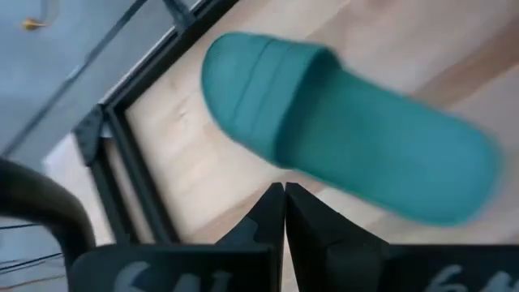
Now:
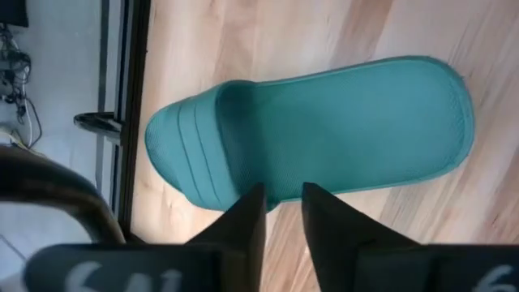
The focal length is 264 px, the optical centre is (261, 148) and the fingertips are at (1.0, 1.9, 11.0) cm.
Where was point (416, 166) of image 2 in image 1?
[418, 205]
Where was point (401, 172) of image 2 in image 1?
[404, 203]
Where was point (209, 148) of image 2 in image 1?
[275, 97]
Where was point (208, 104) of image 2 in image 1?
[301, 59]
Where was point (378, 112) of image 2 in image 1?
[422, 151]
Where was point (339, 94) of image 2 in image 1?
[403, 119]
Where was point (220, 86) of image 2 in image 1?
[319, 48]
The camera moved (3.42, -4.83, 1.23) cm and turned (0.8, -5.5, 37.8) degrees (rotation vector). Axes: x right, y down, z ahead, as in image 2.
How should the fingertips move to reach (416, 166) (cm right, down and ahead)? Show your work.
Same point in image 1: (418, 205)
Lens distortion: small
Without the rotation = (418, 205) rotated by (-0.8, 5.5, -37.8) degrees = (456, 88)
Disparity in y = 88 − 166 = -78 px
Pixels from centre = 88 − 148 = -60 px
Depth = (focal length × move down − pixels from centre × move ahead) / disparity = (264 × (-4.83) − (-60) × 1.23) / (-78) = (-1275.12 − (-73.8)) / (-78) = -1201.32 / (-78) = 15.4 cm
Right of the camera = (x − centre x) × depth / focal length = (416 − 261) × 15.4 / 264 = 9.0 cm
Down from the camera = (y − centre y) × depth / focal length = (166 − 148) × 15.4 / 264 = 1.1 cm
Offset = (right, down, depth) − fingertips = (9.0, 1.1, 15.4) − (1.0, 1.9, 11.0) = (8.0, -0.8, 4.4) cm
Between the fingers? no
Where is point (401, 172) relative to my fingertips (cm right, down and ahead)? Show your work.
Same point in image 1: (404, 203)
Lens distortion: small
Without the rotation = (404, 203) rotated by (-0.8, 5.5, -37.8) degrees = (442, 96)
Disparity in y = 96 − 172 = -76 px
Pixels from centre = 96 − 148 = -52 px
Depth = (focal length × move down − pixels from centre × move ahead) / disparity = (264 × (-4.83) − (-52) × 1.23) / (-76) = (-1275.12 − (-63.96)) / (-76) = -1211.16 / (-76) = 15.9 cm
Right of the camera ≈ 8.6 cm
Down from the camera ≈ 1.5 cm
Offset = (right, down, depth) − fingertips = (8.6, 1.5, 15.9) − (1.0, 1.9, 11.0) = (7.6, -0.4, 4.9) cm
Between the fingers? no
